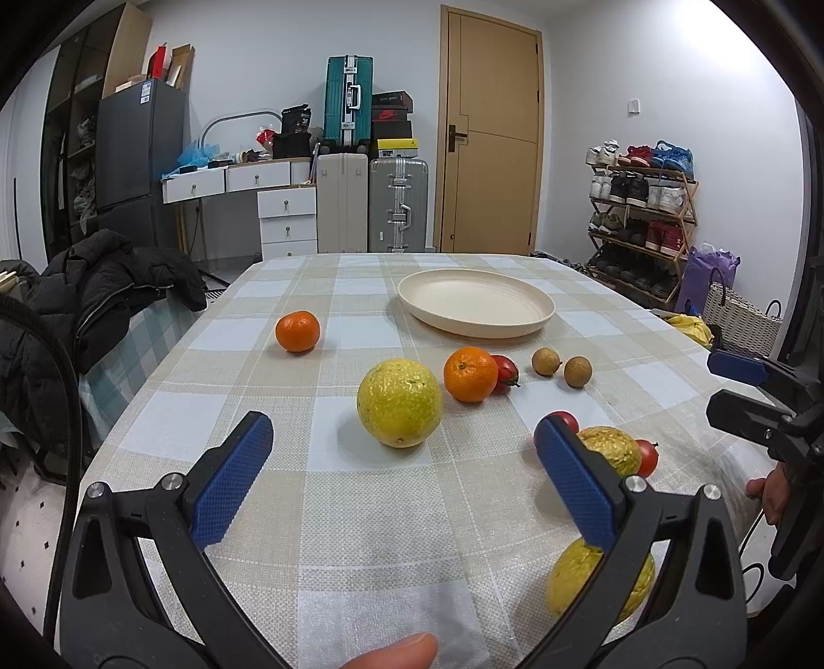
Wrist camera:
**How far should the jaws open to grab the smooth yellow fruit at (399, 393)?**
Around 1.9 inches across.

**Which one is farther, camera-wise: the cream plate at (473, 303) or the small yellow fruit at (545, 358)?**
That would be the cream plate.

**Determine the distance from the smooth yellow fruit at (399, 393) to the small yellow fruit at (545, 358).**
~6.5 inches

